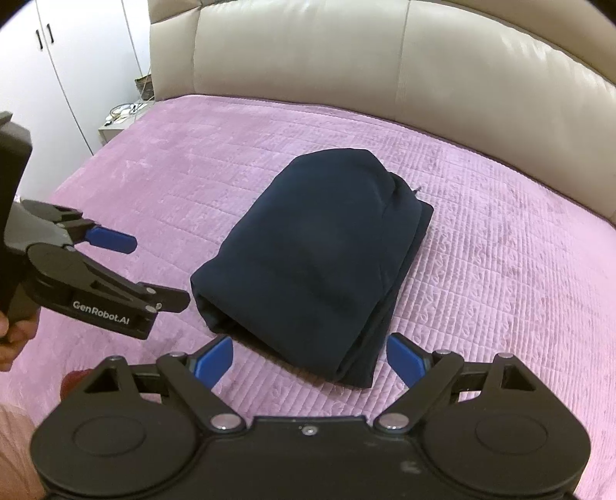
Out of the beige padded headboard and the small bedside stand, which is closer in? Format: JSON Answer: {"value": "beige padded headboard"}
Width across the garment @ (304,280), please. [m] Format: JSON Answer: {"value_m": 0.231}
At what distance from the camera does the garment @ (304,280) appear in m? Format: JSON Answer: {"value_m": 0.325}
